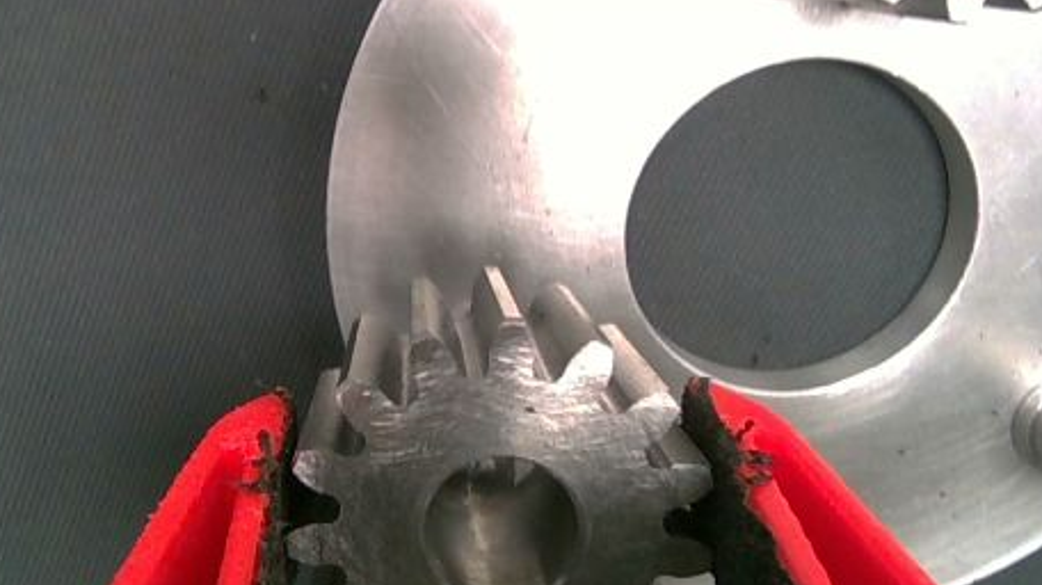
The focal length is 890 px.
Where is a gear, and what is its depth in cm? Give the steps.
Pixel: (501, 451)
Endpoints: (320, 491), (690, 502)
Apparent size = sqrt((690 - 320)^2 + (502 - 491)^2) = 370 px
Actual size: about 3.5 cm
Depth = focal length * actual size / apparent size = 890 * 3.5 / 370 = 8.4 cm
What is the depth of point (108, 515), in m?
0.150
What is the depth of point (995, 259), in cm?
12.9
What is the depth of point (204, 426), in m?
0.145
